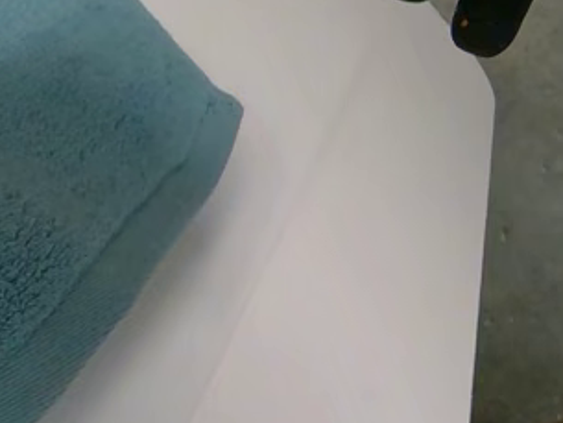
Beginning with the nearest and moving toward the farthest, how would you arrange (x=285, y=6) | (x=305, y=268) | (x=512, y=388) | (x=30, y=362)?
1. (x=30, y=362)
2. (x=305, y=268)
3. (x=285, y=6)
4. (x=512, y=388)

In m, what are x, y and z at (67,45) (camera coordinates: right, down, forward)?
(-0.072, -0.056, 0.237)

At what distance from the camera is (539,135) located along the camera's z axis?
2.277 ft

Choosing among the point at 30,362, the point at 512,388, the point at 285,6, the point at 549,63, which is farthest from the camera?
the point at 512,388

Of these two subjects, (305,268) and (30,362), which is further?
(305,268)

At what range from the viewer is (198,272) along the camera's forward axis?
257 mm

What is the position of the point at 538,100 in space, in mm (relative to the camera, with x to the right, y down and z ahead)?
(227, -100, 675)

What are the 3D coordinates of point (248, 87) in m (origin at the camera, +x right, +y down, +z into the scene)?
(-0.016, -0.058, 0.338)

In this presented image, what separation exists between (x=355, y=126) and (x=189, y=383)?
21.2 centimetres

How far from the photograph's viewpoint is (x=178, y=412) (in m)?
0.223

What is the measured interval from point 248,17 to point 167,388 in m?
0.214

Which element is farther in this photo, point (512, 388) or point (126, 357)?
point (512, 388)

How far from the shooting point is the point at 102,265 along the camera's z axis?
208 millimetres

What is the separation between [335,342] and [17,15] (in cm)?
17.6

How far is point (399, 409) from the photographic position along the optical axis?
1.046 feet

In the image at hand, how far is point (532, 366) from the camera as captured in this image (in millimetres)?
850

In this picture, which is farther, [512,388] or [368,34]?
[512,388]

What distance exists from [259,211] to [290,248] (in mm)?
21

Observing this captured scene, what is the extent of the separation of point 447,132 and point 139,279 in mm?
337

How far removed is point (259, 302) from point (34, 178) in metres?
0.108

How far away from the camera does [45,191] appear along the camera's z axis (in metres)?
0.200

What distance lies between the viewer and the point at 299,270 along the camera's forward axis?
0.305 m

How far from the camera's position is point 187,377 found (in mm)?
232
